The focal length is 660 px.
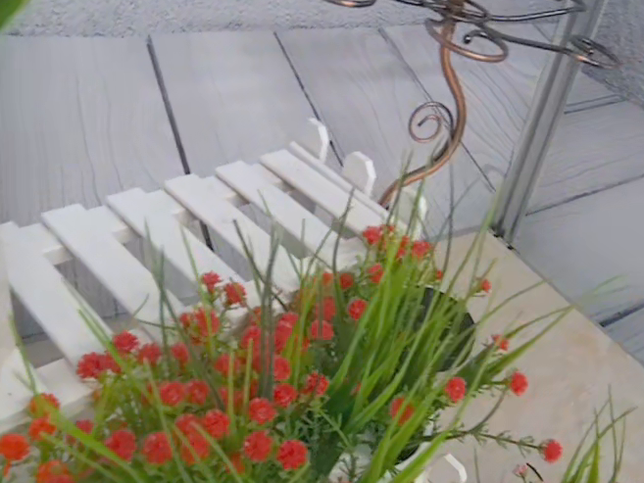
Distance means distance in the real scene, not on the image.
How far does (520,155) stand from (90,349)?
29.38 inches

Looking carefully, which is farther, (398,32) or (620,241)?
(620,241)

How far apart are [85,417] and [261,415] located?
0.062 m

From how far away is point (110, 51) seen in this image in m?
0.557

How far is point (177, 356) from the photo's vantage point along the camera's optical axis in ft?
0.738

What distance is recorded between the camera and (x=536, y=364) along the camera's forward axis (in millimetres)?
705

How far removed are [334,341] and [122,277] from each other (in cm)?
9.2

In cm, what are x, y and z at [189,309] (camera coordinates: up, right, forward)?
(-2.7, -5.2, 26.2)

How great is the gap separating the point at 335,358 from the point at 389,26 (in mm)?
508

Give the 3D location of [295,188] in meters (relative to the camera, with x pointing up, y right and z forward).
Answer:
(0.024, -0.014, 0.368)

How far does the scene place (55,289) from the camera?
0.263 m

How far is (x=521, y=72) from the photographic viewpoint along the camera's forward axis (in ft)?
2.739

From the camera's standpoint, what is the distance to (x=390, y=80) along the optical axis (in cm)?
73.4

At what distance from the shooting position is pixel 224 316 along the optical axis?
0.256 meters

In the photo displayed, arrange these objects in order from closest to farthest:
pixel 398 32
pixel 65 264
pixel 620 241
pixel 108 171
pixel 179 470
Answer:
1. pixel 179 470
2. pixel 65 264
3. pixel 108 171
4. pixel 398 32
5. pixel 620 241

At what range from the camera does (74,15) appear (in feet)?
1.746

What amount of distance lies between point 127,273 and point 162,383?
78 millimetres

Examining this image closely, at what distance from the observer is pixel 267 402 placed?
211 mm

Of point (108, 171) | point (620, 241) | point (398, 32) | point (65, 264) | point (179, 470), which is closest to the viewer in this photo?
point (179, 470)

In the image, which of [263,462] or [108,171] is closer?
[263,462]

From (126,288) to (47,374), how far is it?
0.053m

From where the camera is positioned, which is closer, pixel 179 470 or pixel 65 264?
pixel 179 470

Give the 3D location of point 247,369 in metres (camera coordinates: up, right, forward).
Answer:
(-0.042, -0.025, 0.218)
